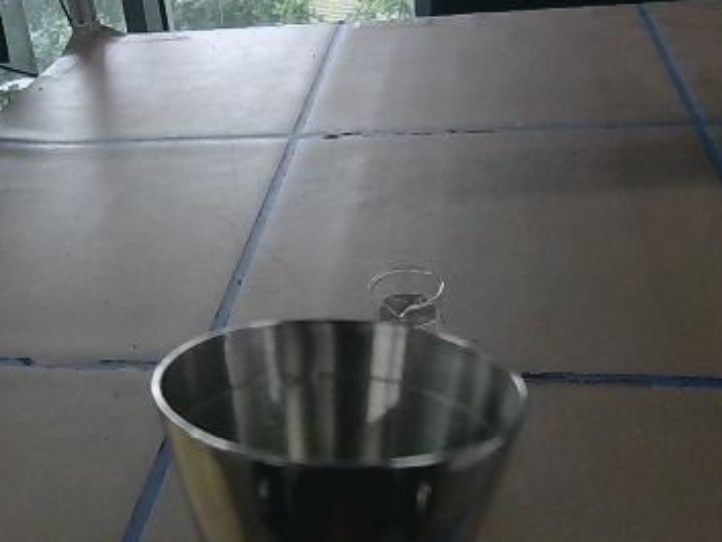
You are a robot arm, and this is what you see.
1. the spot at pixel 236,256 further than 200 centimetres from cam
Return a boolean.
false
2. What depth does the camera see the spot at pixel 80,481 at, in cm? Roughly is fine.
The spot at pixel 80,481 lies at roughly 58 centimetres from the camera.
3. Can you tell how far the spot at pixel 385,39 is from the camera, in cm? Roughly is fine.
In this image, the depth of the spot at pixel 385,39 is roughly 127 centimetres.
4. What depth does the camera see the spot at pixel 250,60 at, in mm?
The estimated depth of the spot at pixel 250,60 from the camera is 1243 millimetres.
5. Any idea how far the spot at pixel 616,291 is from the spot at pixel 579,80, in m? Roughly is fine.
The spot at pixel 579,80 lies at a distance from the spot at pixel 616,291 of about 0.43 metres.
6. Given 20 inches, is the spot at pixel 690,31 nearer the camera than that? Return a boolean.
false
